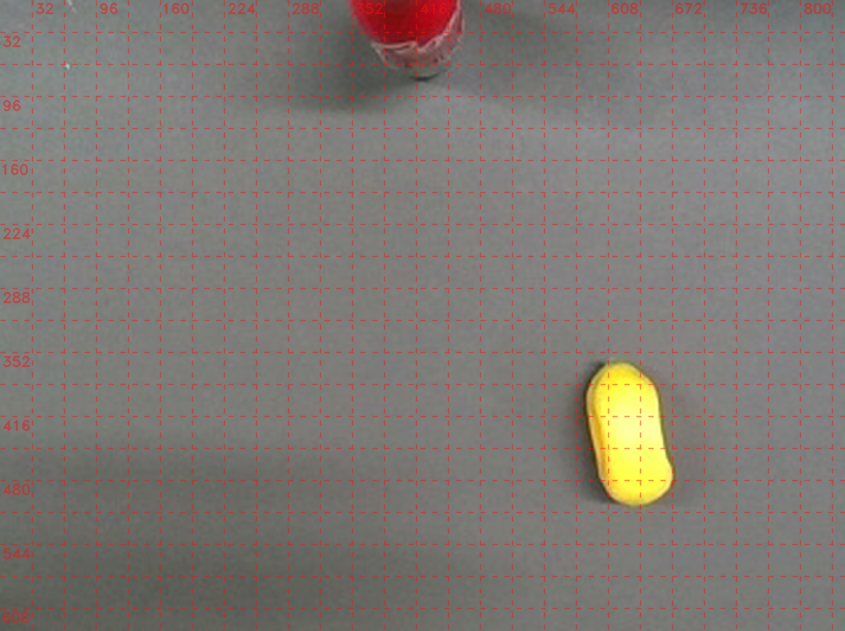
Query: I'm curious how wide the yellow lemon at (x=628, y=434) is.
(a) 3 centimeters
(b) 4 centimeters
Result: b
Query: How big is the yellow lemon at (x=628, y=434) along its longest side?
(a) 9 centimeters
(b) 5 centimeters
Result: a
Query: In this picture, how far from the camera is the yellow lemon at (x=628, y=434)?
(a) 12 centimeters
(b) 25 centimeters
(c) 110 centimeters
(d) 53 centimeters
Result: d
